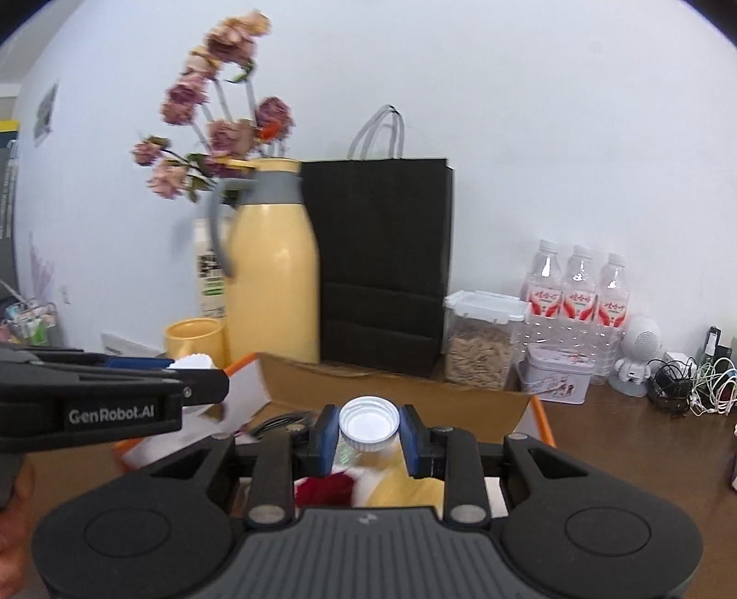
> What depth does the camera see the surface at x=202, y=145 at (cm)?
66.7
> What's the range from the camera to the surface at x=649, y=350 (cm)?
43.8
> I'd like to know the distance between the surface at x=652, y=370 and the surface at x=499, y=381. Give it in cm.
31.9
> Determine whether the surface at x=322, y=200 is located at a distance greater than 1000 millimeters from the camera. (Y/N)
N.
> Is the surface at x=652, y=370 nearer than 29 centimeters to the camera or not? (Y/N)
N.
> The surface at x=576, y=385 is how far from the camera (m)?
0.437
